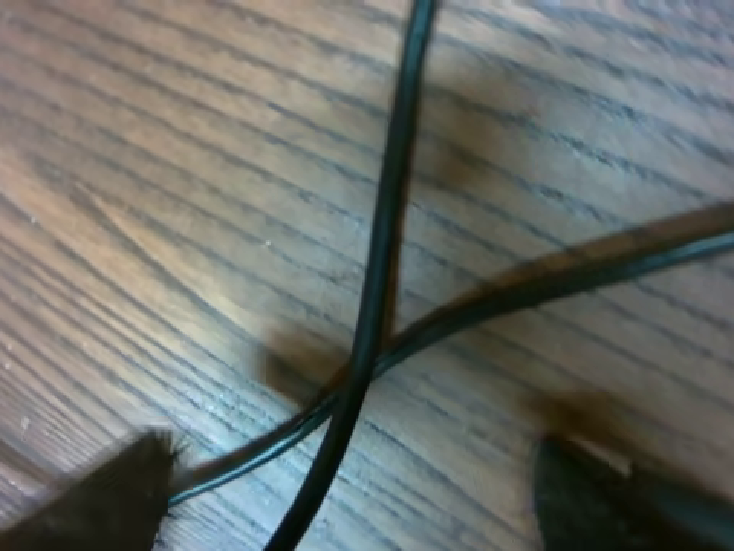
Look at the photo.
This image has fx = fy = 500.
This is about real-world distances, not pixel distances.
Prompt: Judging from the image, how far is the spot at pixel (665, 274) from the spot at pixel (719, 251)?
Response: 1.0 centimeters

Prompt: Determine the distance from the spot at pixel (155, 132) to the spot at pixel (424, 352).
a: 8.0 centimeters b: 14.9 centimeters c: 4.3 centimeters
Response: a

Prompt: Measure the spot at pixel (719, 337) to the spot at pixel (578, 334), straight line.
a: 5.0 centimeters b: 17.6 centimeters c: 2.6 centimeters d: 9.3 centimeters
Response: c

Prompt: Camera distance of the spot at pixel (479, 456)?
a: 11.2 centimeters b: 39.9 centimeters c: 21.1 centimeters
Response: a

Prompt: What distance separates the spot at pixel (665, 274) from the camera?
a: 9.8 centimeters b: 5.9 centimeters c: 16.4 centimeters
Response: a

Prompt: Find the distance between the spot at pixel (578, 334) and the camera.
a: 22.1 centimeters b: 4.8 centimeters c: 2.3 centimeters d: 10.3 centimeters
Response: d

